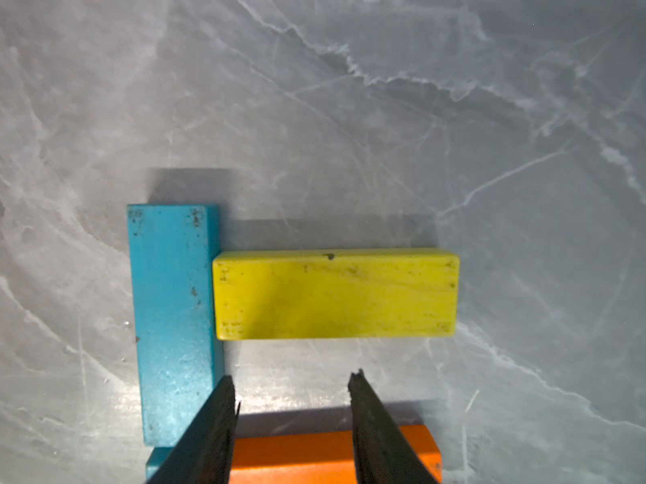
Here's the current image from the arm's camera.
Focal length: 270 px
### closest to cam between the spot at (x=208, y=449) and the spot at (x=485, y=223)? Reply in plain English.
Of the spot at (x=208, y=449) and the spot at (x=485, y=223), the lower depth value goes to the spot at (x=208, y=449).

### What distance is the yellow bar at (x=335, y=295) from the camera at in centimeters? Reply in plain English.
The yellow bar at (x=335, y=295) sits 10.2 cm from the camera.

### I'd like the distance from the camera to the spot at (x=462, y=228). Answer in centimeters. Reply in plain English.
Relative to the camera, the spot at (x=462, y=228) sits at a depth of 11.9 cm.

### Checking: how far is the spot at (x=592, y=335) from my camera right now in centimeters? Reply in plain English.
The depth of the spot at (x=592, y=335) is 13.4 cm.

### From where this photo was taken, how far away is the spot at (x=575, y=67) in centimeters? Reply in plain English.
Relative to the camera, the spot at (x=575, y=67) sits at a depth of 11.5 cm.

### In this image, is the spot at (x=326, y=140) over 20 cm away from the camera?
no

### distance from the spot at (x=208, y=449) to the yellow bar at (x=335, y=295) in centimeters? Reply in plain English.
The segment joining the spot at (x=208, y=449) and the yellow bar at (x=335, y=295) has a length of 5.7 cm.

